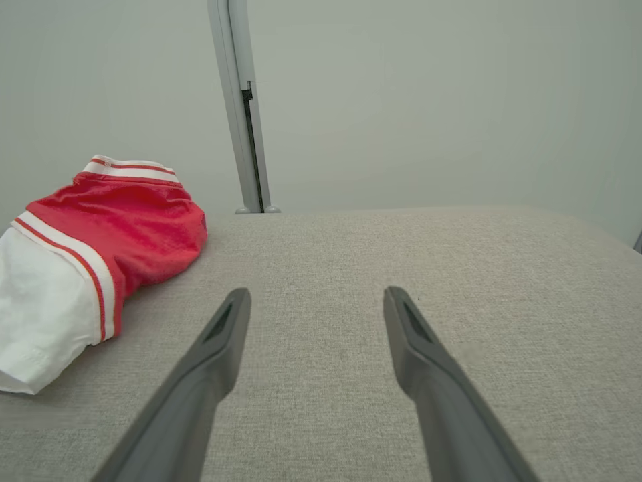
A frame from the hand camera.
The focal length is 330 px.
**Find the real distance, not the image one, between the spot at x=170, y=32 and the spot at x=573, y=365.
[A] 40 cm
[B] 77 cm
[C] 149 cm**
[B]

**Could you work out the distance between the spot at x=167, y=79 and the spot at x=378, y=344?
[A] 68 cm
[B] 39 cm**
[A]

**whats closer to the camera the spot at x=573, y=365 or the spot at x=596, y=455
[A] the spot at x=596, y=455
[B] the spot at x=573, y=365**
[A]

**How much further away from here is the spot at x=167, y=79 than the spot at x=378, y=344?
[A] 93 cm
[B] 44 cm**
[B]

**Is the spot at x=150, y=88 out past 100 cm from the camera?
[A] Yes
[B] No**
[B]

